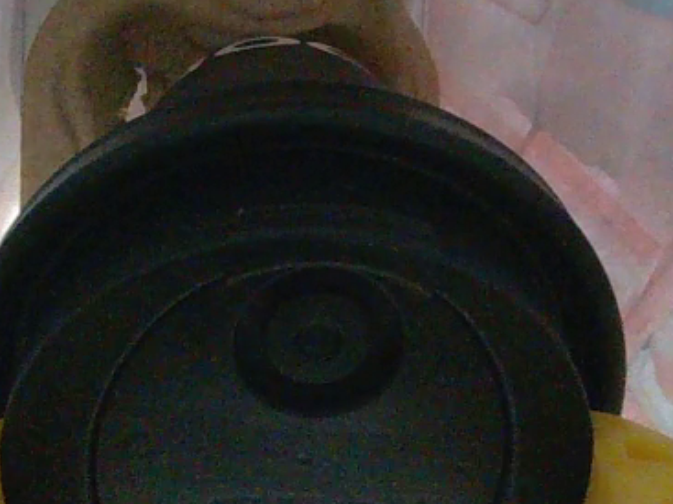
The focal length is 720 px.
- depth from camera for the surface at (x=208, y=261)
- 68mm or so.
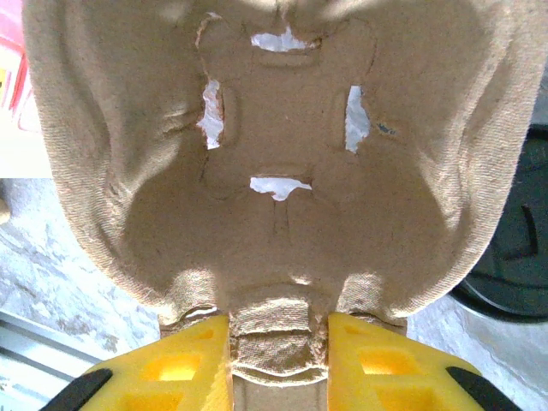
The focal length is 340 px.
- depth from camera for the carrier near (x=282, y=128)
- 99mm or so.
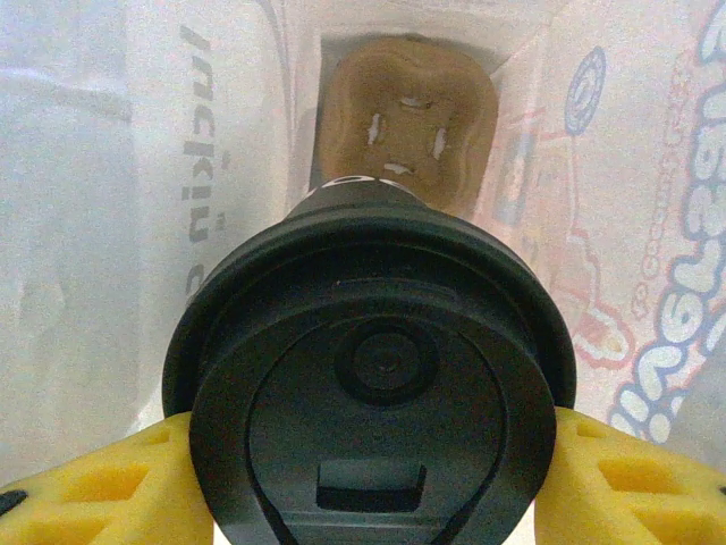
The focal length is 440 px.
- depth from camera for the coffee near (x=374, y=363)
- 78mm or so.
